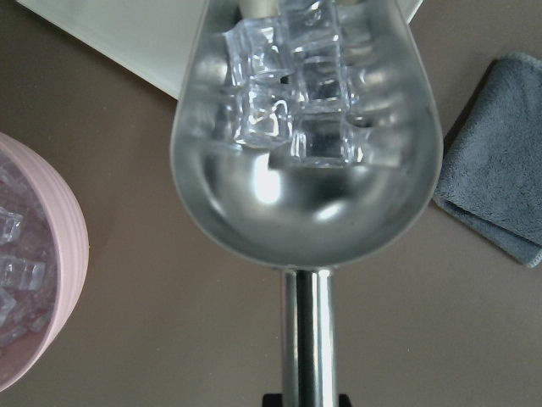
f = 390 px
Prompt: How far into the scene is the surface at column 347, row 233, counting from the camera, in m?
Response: 0.178

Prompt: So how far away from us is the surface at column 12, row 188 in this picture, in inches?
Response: 12.0

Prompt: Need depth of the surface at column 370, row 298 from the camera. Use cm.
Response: 32.3

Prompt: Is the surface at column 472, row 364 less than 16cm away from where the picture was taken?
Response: no

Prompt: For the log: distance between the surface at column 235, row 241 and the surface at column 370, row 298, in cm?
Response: 19.5

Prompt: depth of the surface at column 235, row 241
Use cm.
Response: 16.6

